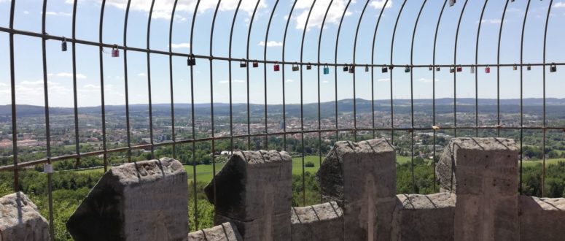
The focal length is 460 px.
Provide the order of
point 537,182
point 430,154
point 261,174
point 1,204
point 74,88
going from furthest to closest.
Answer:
point 430,154 → point 537,182 → point 261,174 → point 74,88 → point 1,204

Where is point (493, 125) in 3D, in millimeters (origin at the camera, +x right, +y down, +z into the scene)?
(4437, 99, 9617)

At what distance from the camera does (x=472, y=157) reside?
27.5 feet

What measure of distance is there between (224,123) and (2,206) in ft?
22.3

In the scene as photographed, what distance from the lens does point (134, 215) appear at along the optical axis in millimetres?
5113

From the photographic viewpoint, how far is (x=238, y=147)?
9.25 metres

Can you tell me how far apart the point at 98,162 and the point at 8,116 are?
7.02 meters

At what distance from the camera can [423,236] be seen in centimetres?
845

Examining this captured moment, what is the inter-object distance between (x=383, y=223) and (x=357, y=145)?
1.49 meters

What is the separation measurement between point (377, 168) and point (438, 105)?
29.9ft

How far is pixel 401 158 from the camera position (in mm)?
15898

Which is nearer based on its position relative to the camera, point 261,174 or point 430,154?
point 261,174

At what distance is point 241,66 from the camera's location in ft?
24.6

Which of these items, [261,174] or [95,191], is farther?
[261,174]

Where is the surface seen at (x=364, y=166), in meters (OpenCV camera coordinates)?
(1.43, 0.81, 8.00)

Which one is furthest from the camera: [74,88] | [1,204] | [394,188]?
[394,188]

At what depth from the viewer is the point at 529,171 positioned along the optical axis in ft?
44.1

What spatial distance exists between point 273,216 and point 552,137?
17.8 metres

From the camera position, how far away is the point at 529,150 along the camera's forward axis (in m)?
14.0

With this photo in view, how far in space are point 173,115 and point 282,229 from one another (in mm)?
2494

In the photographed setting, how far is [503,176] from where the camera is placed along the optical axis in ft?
27.1

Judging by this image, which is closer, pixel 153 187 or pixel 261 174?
pixel 153 187

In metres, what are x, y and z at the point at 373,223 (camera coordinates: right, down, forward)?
(1.62, 1.83, 8.14)
